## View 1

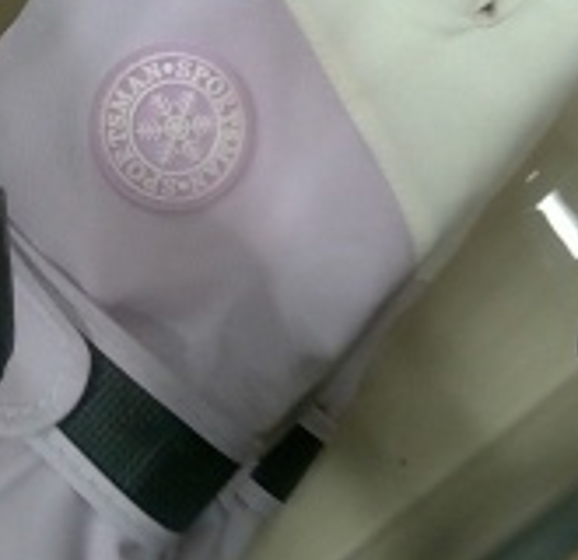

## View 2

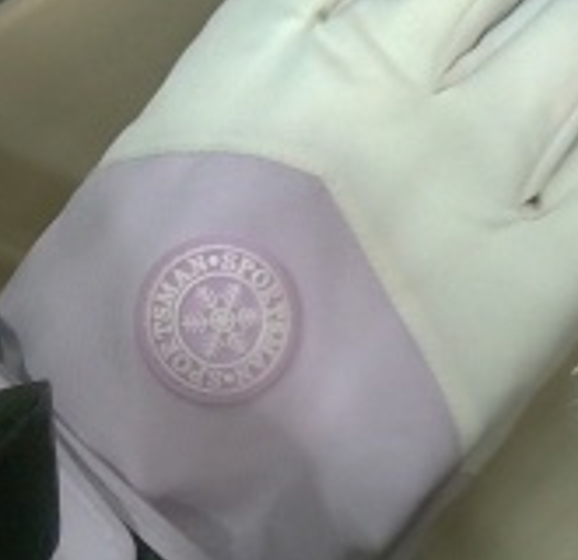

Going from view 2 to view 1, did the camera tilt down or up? Down.
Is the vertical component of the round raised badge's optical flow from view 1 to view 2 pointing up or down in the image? Down.
